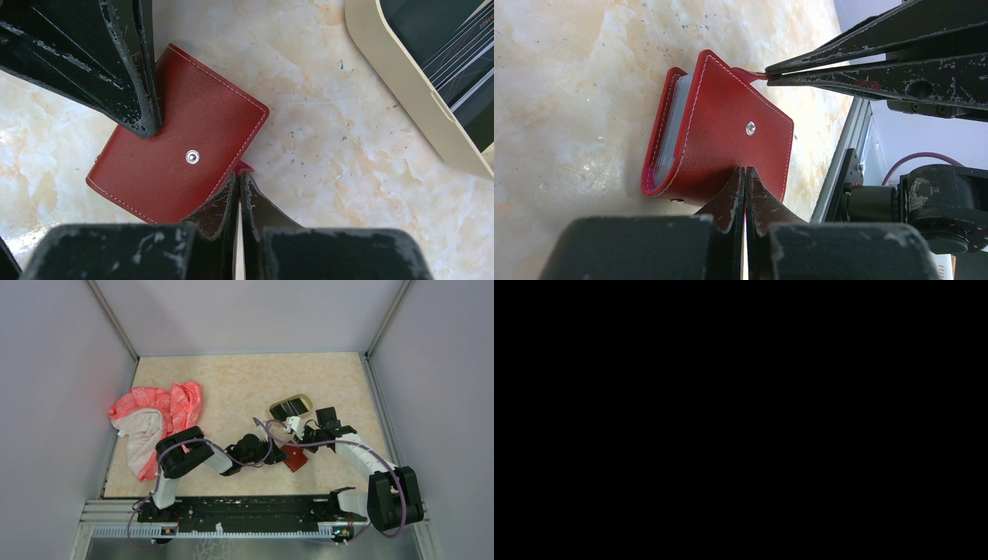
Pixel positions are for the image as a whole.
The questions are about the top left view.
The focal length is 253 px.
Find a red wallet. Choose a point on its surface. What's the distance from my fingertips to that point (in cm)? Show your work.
Where the fingertips would meet: at (240, 176), depth ~ 14.9 cm
Red wallet: at (175, 157), depth ~ 15.6 cm
Forward = object depth - fingertip depth = 15.6 - 14.9 = 0.7 cm
Right of the fingertips ~ -4.1 cm
Down from the fingertips ~ -1.1 cm
Total distance = sqrt(forward**2 + right**2 + down**2) = sqrt(0.7**2 + (-4.1)**2 + (-1.1)**2) = 4.3 cm
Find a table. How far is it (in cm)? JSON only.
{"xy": [326, 146], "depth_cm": 19.1}
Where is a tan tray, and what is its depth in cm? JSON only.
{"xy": [396, 87], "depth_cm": 17.2}
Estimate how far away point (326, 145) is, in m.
0.191
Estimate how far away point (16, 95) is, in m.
0.163
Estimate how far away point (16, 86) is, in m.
0.162
